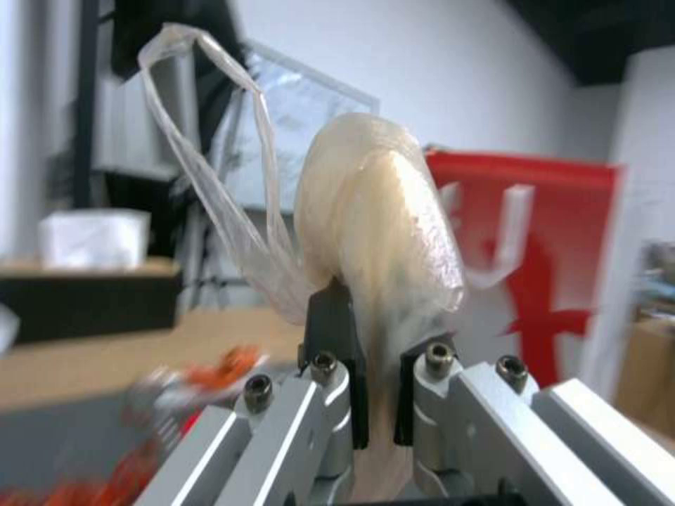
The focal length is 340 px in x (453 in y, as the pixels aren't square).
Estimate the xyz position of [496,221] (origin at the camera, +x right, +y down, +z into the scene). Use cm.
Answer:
(28.0, -4.4, 60.9)

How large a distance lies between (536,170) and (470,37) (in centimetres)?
300.5

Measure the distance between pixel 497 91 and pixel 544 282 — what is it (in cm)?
333.7

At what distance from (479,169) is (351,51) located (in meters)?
2.224

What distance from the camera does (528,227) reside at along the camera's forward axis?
1.819 ft

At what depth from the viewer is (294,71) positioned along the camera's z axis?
2463 mm

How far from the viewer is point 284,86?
2.456 meters

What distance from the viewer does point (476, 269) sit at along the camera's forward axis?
2.097 feet

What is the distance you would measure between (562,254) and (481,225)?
0.153 meters

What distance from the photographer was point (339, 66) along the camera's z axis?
8.509ft

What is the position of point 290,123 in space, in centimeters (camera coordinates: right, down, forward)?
(-36.0, -73.1, 253.2)

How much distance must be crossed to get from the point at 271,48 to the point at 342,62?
54.9 cm

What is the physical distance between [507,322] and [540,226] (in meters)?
0.130

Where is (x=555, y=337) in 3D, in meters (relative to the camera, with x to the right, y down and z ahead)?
(0.328, 0.094, 0.517)

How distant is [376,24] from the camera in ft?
8.693

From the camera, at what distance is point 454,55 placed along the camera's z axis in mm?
3040

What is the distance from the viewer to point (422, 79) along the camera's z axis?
2954 millimetres

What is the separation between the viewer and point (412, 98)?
2.948 metres
